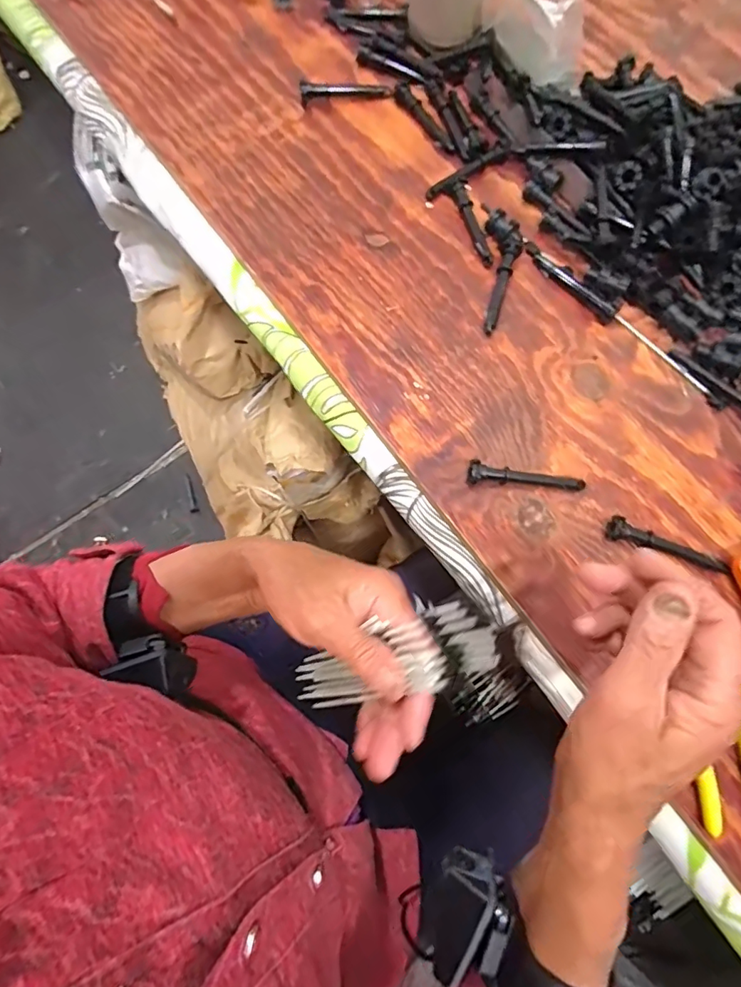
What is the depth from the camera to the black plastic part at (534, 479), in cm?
41.1
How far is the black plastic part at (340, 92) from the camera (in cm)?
53.2
